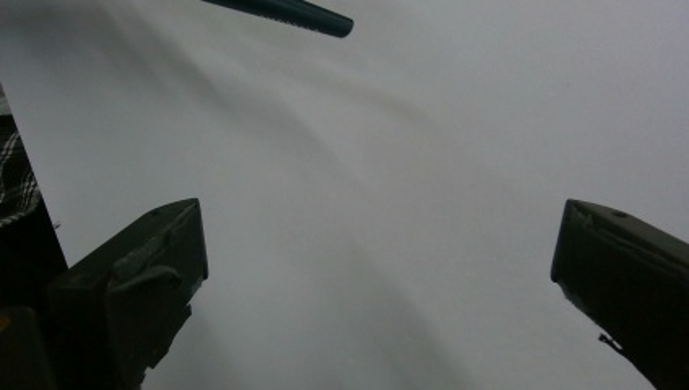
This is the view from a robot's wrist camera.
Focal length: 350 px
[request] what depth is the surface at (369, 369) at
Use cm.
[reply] It's 15.3 cm away.
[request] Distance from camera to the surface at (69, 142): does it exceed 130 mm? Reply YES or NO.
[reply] YES
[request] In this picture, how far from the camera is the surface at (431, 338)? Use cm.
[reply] Maybe 15.8 cm.
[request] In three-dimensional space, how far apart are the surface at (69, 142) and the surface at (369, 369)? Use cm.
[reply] Roughly 20.9 cm in a straight line.
